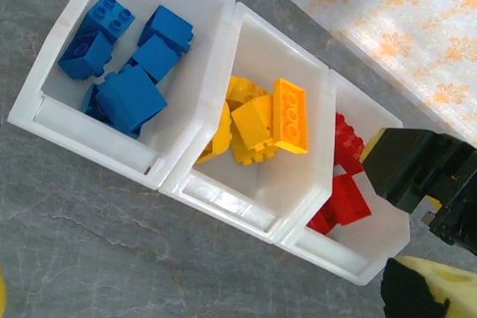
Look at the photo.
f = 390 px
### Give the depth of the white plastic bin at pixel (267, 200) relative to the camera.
around 363mm

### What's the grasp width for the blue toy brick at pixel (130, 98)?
around 42mm

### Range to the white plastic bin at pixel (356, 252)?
around 395mm

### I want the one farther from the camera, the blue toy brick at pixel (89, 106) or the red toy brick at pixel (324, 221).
the red toy brick

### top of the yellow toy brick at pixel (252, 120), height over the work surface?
around 68mm

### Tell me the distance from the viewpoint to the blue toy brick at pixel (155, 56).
around 338mm

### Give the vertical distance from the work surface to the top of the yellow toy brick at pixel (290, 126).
around 80mm

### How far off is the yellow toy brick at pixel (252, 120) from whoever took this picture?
around 340mm

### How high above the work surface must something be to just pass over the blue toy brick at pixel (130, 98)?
around 59mm

